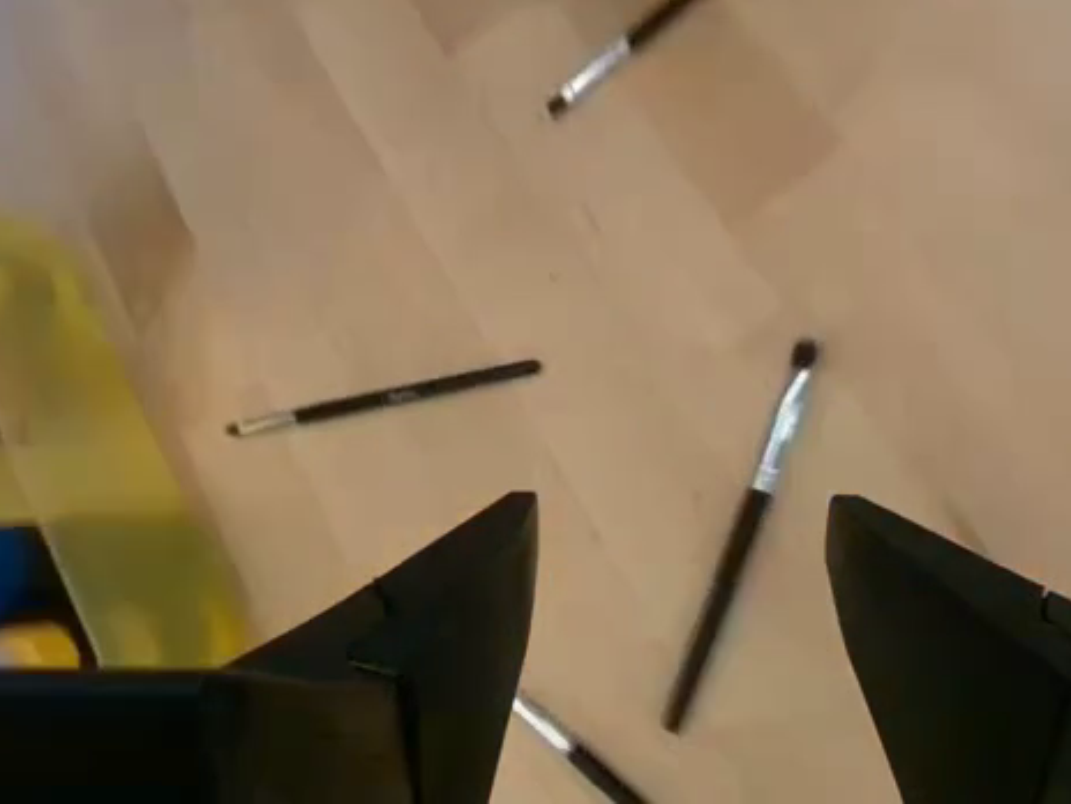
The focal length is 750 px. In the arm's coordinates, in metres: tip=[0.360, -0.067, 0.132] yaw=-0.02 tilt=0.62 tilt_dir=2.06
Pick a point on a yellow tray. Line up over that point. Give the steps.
Yellow tray: pixel (86, 472)
Where the gripper would land: (786, 530)
Offset right in the image ~ -0.251 m
Offset up in the image ~ 0.021 m
Image right, in the arm's axes = (cos(yaw), sin(yaw)) = (cos(-0.02), sin(-0.02)) = (1.000, -0.020)
Image up, in the arm's axes = (-sin(yaw), cos(yaw)) = (0.020, 1.000)
Move = offset right * image right + offset up * image up = -0.251 * (1.000, -0.020) + 0.021 * (0.020, 1.000) = (-0.251, 0.026) m
New position = tip + move = (0.360, -0.067) + (-0.251, 0.026) = (0.109, -0.041) m
Length of the move = sqrt((-0.251)**2 + 0.026**2) = 0.252 m
Lined up already (within 0.02 m)? 0.252 >= 0.02, so no
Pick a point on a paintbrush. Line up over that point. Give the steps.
Paintbrush: pixel (568, 754)
Where the gripper would land: (786, 530)
Offset right in the image ~ -0.074 m
Offset up in the image ~ -0.073 m
Image right, in the arm's axes = (cos(yaw), sin(yaw)) = (cos(-0.02), sin(-0.02)) = (1.000, -0.020)
Image up, in the arm's axes = (-sin(yaw), cos(yaw)) = (0.020, 1.000)
Move = offset right * image right + offset up * image up = -0.074 * (1.000, -0.020) + (-0.073) * (0.020, 1.000) = (-0.075, -0.072) m
New position = tip + move = (0.360, -0.067) + (-0.075, -0.072) = (0.285, -0.139) m
Length of the move = sqrt((-0.075)**2 + (-0.072)**2) = 0.104 m
Lined up already (within 0.02 m)? 0.104 >= 0.02, so no
